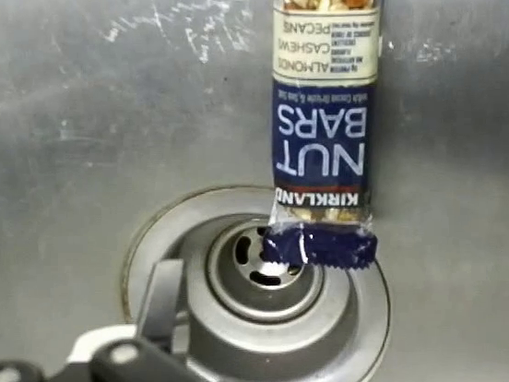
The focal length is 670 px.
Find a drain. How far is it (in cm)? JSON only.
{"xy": [265, 308], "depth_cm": 31.5}
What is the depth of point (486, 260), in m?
0.26
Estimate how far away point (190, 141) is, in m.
0.26
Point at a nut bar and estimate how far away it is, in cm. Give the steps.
Position in the image: (327, 113)
Edge pixels: (272, 72), (377, 76)
Size in pixels = √((377 − 272)² + (76 − 72)²) = 105 px
Actual size ≈ 3.4 cm
Distance = focal length × actual size ÷ size in pixels = 670 × 3.4 ÷ 105 = 21.7 cm
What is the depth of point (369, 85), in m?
0.22
